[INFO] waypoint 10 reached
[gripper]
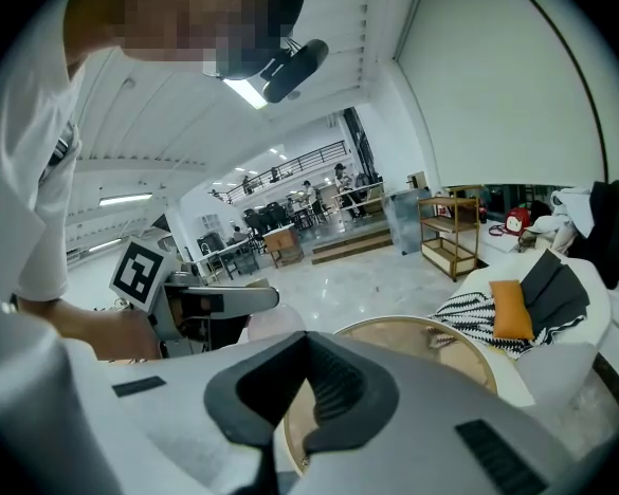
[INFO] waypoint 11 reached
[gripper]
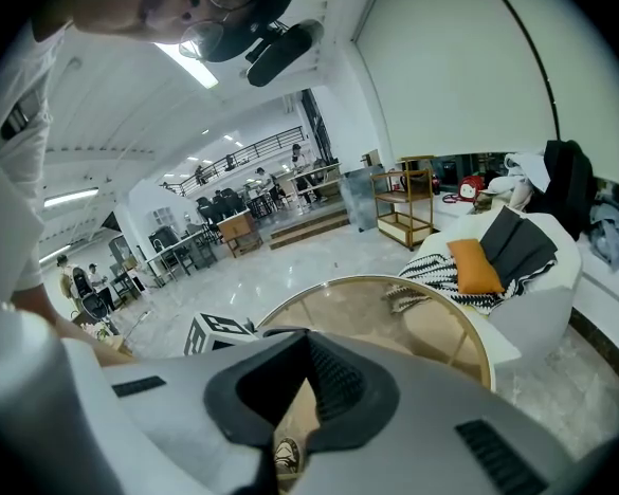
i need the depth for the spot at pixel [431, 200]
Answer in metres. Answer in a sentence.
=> The estimated depth of the spot at pixel [431, 200] from the camera is 1.13 m.
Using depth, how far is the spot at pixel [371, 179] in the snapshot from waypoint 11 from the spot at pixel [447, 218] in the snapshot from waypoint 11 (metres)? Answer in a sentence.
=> The direct distance between the spot at pixel [371, 179] in the snapshot from waypoint 11 and the spot at pixel [447, 218] in the snapshot from waypoint 11 works out to 0.89 m.
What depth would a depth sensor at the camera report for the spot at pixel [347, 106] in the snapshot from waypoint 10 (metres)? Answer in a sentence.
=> The range from the camera to the spot at pixel [347, 106] in the snapshot from waypoint 10 is 2.36 m.
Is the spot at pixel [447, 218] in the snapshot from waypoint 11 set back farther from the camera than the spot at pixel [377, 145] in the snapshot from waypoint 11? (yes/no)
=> no
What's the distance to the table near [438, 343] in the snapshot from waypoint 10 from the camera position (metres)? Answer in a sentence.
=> The table near [438, 343] in the snapshot from waypoint 10 is at a depth of 0.41 m.
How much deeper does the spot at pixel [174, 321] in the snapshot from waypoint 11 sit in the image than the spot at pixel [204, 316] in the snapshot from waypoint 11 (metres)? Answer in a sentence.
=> The offset in depth of the spot at pixel [174, 321] in the snapshot from waypoint 11 relative to the spot at pixel [204, 316] in the snapshot from waypoint 11 is 1.30 m.
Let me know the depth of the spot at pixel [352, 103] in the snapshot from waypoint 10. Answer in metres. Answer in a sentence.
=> The spot at pixel [352, 103] in the snapshot from waypoint 10 has a depth from the camera of 2.31 m.
